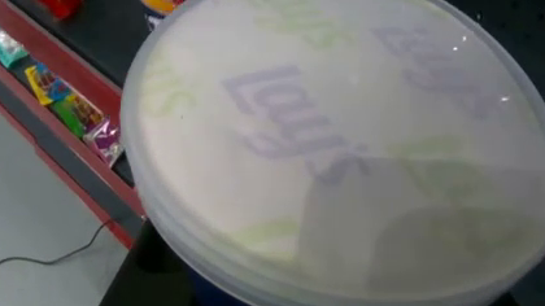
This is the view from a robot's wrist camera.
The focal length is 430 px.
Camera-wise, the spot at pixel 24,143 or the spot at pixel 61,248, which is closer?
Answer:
The spot at pixel 61,248
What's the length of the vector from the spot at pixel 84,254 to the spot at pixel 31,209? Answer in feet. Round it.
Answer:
1 ft
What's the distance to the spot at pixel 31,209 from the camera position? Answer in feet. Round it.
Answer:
5 ft
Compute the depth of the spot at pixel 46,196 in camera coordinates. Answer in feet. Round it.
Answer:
5 ft
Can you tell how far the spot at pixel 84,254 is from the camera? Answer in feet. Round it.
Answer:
4 ft
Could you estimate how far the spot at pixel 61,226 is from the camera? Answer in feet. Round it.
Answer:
4 ft
